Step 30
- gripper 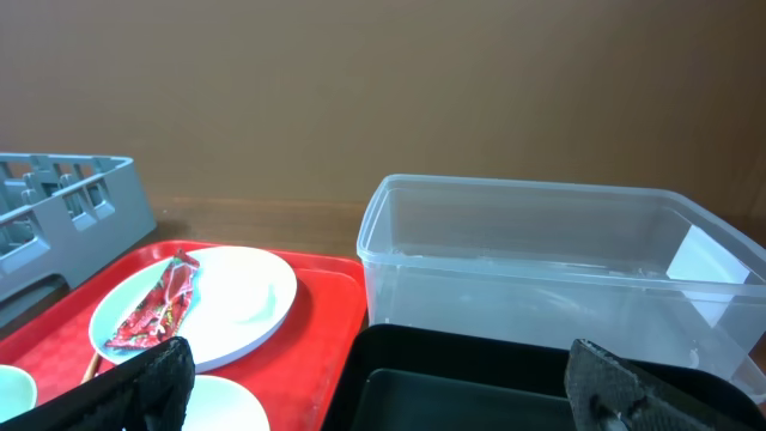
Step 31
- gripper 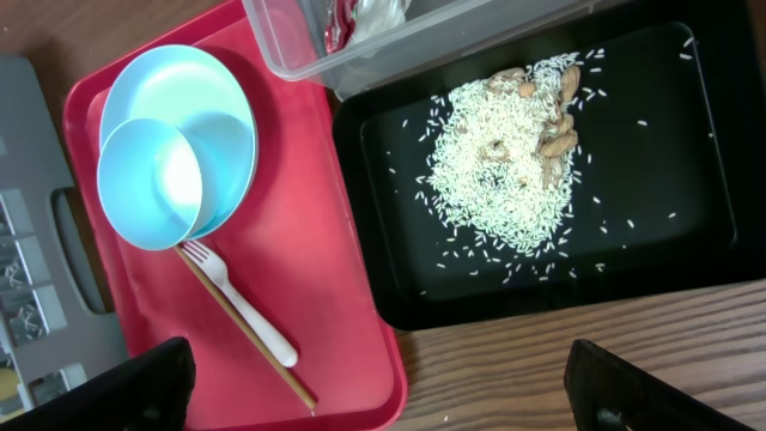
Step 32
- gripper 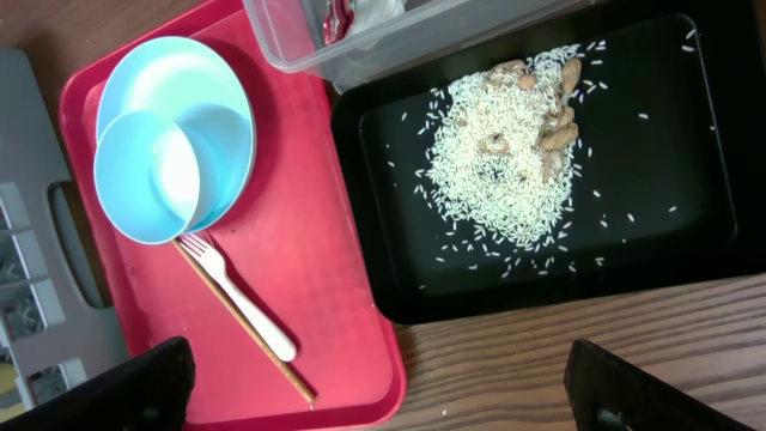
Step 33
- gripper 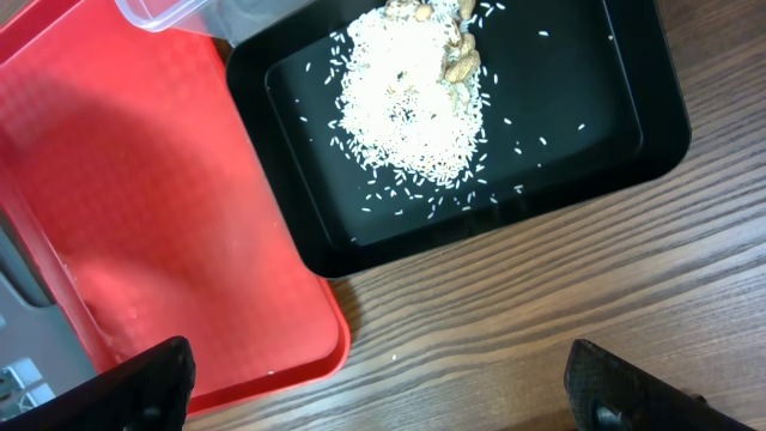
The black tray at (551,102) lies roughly 9.6 inches from the fingertips.
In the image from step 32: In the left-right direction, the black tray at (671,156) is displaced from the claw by 8.0 inches right.
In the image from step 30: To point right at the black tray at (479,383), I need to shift 3.1 inches right and 7.1 inches down.
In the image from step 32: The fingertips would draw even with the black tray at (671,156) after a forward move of 7.6 inches.
